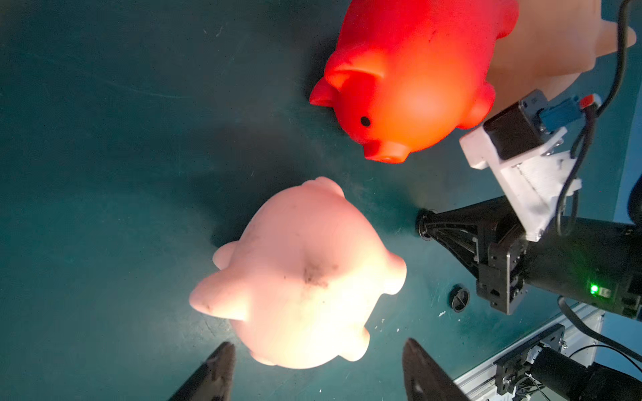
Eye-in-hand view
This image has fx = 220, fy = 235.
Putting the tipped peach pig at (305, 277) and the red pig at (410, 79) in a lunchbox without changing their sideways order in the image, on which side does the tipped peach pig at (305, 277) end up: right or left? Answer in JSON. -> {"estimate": "left"}
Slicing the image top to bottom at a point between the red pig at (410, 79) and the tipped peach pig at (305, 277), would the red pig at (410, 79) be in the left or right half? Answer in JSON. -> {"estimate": "right"}
